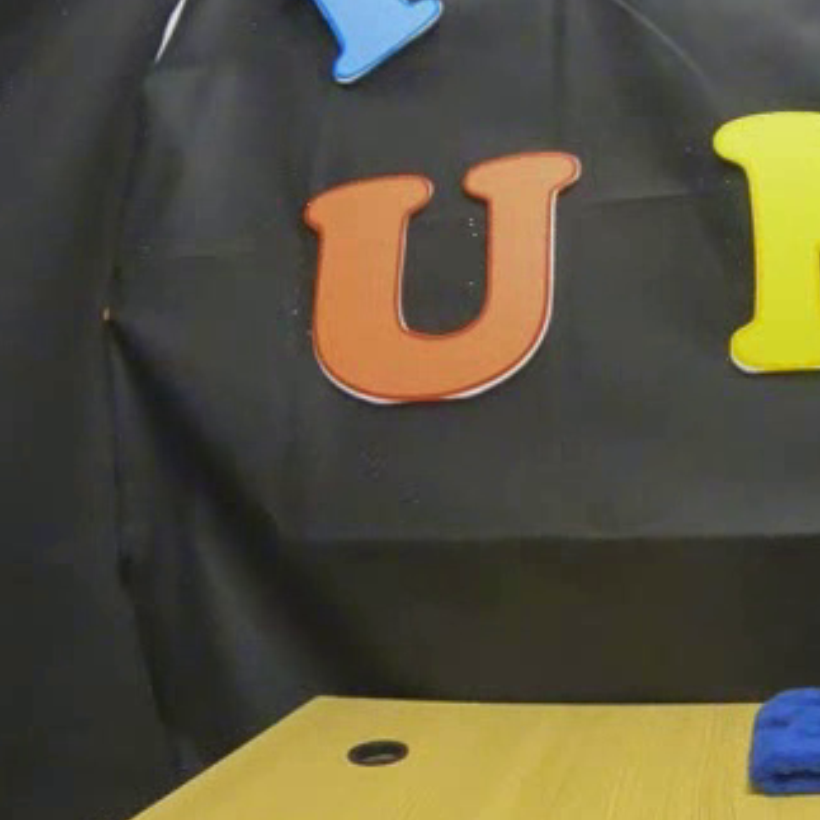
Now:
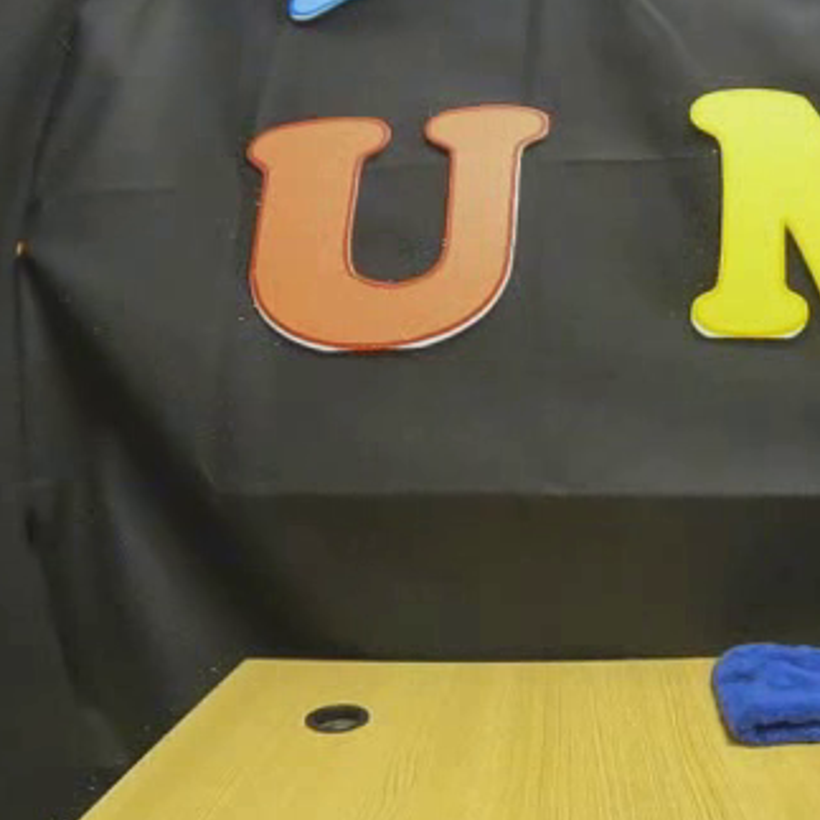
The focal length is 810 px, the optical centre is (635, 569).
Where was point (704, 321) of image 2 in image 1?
[744, 356]
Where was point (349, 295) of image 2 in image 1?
[401, 348]
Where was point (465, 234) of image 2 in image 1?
[507, 282]
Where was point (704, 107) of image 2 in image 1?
[728, 136]
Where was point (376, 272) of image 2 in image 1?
[426, 325]
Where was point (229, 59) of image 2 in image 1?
[283, 125]
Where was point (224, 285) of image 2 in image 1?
[289, 343]
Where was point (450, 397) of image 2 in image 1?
[501, 443]
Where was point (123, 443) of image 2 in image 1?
[206, 493]
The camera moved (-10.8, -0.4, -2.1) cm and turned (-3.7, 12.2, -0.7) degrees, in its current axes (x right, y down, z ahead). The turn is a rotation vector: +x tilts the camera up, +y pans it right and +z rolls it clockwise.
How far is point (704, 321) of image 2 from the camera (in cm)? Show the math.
In image 1: (744, 356)
Lens distortion: too large to triangulate
Estimated depth ~ 69.3 cm
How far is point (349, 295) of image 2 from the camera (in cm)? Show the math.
In image 1: (401, 348)
Lens distortion: too large to triangulate
Estimated depth ~ 68.0 cm
